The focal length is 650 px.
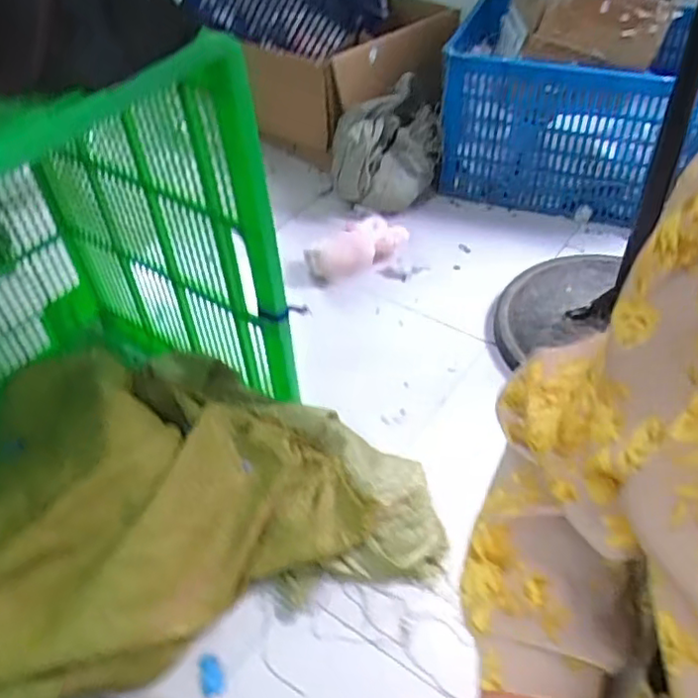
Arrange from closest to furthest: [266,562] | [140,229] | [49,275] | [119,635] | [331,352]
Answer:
1. [119,635]
2. [266,562]
3. [140,229]
4. [49,275]
5. [331,352]

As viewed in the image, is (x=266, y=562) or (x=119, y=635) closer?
(x=119, y=635)

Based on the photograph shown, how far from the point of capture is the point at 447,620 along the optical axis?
35.15 inches

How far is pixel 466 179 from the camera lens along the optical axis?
163.2 cm

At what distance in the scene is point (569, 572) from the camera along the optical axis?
1.099 feet

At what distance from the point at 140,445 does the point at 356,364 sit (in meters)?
0.593

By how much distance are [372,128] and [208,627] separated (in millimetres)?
1172

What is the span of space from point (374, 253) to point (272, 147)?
580 mm

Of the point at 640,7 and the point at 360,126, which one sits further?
the point at 360,126

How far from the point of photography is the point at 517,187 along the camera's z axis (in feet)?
5.362

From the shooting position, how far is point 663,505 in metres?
0.238

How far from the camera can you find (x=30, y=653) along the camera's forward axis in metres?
0.789

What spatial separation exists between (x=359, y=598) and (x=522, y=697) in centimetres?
65.2

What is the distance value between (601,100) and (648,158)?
194 millimetres

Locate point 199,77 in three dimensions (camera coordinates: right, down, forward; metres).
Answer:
(-0.167, -0.303, 0.718)

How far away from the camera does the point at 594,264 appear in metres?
1.368

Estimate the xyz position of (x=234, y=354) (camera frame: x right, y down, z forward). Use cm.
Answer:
(-19.2, 1.0, 107.3)

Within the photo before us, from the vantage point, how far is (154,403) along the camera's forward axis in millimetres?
1034

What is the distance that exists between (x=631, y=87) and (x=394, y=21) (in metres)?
0.615

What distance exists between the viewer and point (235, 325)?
3.393ft

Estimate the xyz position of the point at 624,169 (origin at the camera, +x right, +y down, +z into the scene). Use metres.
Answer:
(0.630, -0.411, 1.486)

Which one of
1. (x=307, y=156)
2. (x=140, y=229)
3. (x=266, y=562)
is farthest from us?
(x=307, y=156)

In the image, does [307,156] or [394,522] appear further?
[307,156]
